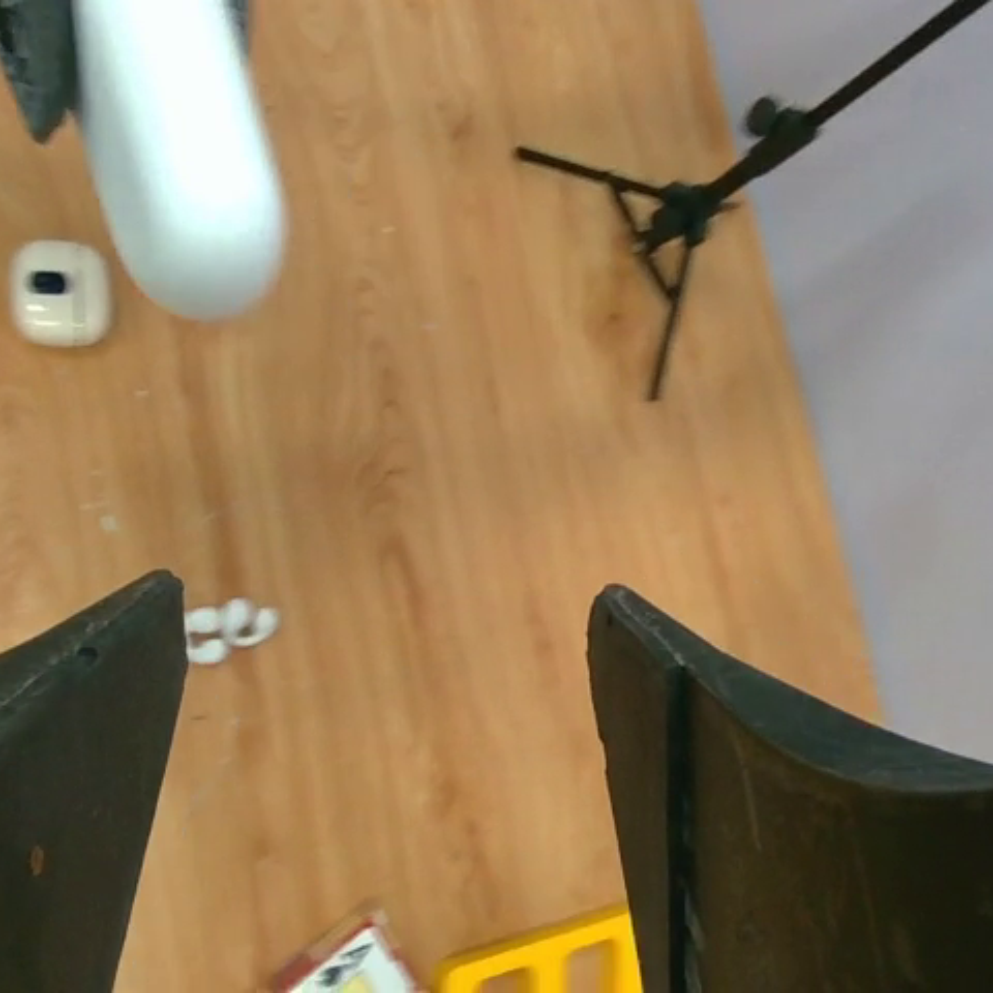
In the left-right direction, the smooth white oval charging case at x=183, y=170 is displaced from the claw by 3.1 centimetres left.
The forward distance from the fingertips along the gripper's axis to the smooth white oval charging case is 4.5 centimetres.
